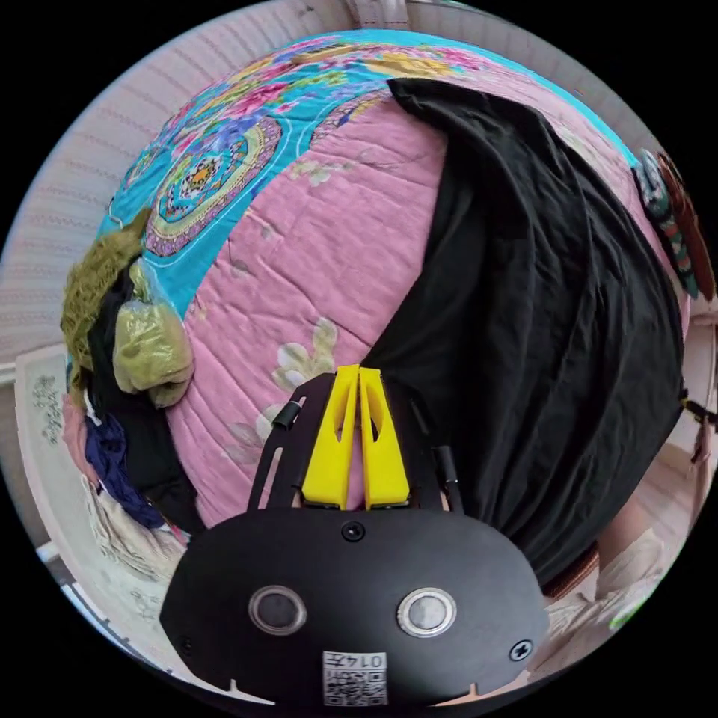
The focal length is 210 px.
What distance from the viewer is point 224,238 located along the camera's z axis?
0.216 m

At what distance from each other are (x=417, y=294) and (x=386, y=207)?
109 millimetres

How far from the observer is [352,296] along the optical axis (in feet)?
0.691

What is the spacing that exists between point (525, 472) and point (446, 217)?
303mm

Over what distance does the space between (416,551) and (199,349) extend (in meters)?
0.329

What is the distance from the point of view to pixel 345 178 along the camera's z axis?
0.196 m

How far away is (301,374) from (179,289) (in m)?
0.245

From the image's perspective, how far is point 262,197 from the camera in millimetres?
205

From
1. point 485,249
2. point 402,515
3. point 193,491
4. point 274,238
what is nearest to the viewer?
point 402,515

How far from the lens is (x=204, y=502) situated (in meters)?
0.281

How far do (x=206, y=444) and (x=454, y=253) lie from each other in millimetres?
420

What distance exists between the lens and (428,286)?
0.196 m

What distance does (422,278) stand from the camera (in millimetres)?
195

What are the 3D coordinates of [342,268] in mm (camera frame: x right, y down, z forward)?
(-20, -105, 209)

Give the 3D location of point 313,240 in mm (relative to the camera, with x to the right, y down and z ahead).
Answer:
(-54, -142, 208)

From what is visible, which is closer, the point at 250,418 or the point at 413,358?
the point at 413,358

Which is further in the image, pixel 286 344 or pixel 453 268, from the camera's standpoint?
pixel 286 344

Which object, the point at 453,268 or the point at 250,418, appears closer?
the point at 453,268

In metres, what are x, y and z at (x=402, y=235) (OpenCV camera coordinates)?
(0.043, -0.140, 0.196)

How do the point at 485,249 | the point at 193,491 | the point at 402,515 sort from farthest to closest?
1. the point at 193,491
2. the point at 485,249
3. the point at 402,515

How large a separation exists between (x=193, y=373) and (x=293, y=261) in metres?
0.217

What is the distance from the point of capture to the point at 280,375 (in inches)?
9.00

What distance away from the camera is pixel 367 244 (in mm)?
203
